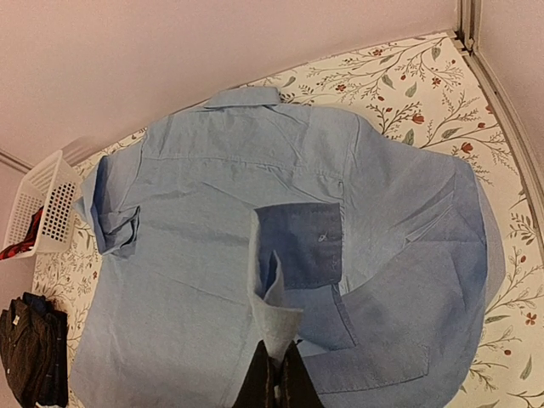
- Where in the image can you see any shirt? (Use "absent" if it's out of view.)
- (195, 255)
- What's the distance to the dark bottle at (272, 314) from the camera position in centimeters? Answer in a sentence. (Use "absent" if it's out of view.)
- absent
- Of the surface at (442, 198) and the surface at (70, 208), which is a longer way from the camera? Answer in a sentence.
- In terms of distance to the camera, between the surface at (442, 198) and the surface at (70, 208) the larger belongs to the surface at (70, 208).
